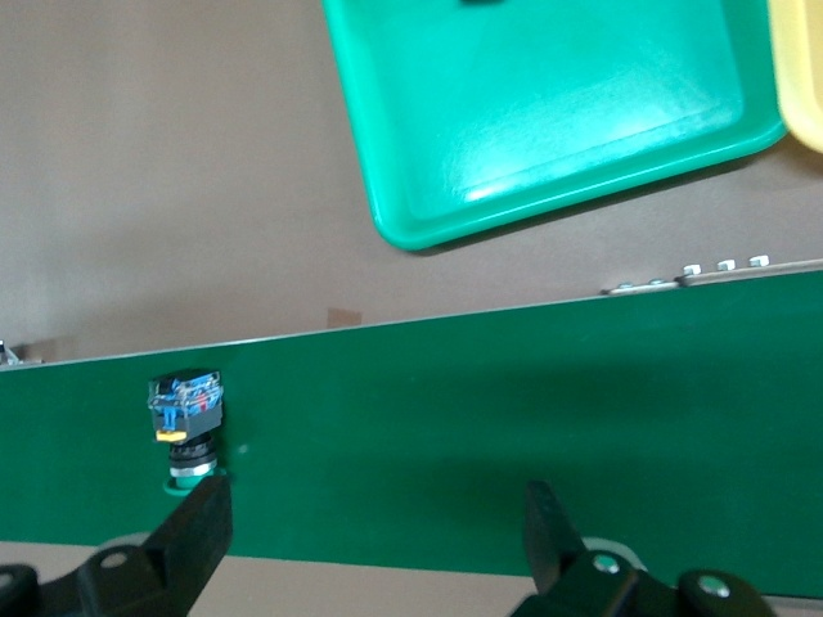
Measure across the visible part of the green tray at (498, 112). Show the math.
Physical size ≈ 24.5 cm
Edge pixels: (353, 127), (772, 68)
Size in pixels = √((772 - 353)² + (127 - 68)²) = 423 px
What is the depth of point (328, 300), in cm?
38.8
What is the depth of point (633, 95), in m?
0.302
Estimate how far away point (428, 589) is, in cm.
37.5
